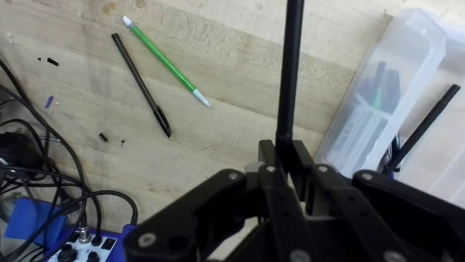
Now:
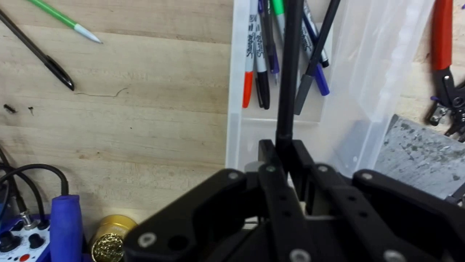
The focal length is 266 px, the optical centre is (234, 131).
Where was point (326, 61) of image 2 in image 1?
[398, 168]
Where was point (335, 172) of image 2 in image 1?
on the gripper
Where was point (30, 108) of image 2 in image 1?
[122, 141]
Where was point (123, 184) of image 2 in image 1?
hidden
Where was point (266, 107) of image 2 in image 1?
hidden
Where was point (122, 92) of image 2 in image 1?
[211, 147]
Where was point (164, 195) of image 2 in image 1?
hidden
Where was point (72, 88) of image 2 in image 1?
[169, 134]
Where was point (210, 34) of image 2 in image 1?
[306, 122]
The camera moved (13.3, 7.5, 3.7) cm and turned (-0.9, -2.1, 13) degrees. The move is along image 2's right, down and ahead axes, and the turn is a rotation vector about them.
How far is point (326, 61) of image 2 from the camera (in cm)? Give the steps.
Same point in image 1: (398, 168)
Lens distortion: small
Without the rotation = (398, 168) rotated by (0.9, 2.1, -13) degrees = (415, 125)
Parallax in x = 415 − 326 = 89 px
Pixels from centre = 415 − 234 = 181 px
Depth = (focal length × move right − pixels from centre × move ahead) / parallax = (266 × 13.3 − 181 × 3.7) / 89 = (3537.8 − 669.7) / 89 = 2868.1 / 89 = 32.2 cm
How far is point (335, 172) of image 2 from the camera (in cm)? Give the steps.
Same point in image 1: it moves with the camera, so can't triangulate
Depth by eye ≈ 12.7 cm
